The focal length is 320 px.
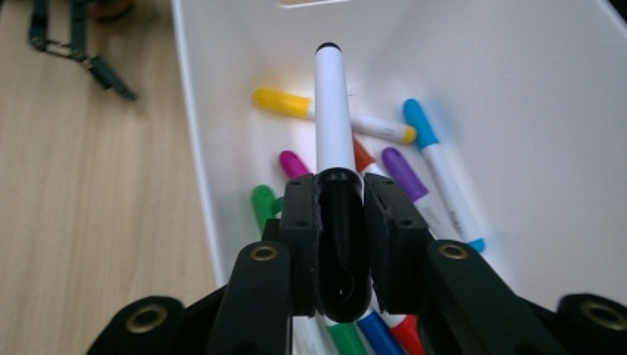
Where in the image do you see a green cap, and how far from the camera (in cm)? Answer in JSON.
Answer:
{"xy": [263, 204], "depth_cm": 23.5}

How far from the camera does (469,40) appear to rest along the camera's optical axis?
8.65 inches

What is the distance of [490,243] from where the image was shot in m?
0.237

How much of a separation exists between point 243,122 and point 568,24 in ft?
0.689

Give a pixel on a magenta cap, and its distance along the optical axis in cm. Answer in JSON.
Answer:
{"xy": [293, 161], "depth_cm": 24.7}

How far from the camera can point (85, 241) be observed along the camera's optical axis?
22.9 centimetres

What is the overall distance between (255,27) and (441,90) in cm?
15.0

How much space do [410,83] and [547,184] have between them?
5.36 inches

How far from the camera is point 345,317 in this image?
7.9cm

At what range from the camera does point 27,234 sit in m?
0.228

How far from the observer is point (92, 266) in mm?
223

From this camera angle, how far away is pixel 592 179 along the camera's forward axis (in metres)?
0.163

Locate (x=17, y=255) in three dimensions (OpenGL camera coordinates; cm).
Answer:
(-20.6, -5.4, -22.2)

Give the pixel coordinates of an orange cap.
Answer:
(361, 157)

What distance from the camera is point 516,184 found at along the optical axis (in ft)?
0.687

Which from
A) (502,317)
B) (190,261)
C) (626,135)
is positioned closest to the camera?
(502,317)

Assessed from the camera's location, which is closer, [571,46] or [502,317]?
[502,317]

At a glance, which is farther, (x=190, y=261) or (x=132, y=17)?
(x=132, y=17)

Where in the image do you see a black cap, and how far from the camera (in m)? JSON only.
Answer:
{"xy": [342, 235], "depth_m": 0.084}

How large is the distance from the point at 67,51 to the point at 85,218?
124 millimetres

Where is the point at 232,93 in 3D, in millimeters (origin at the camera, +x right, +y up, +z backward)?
(-60, 62, -239)
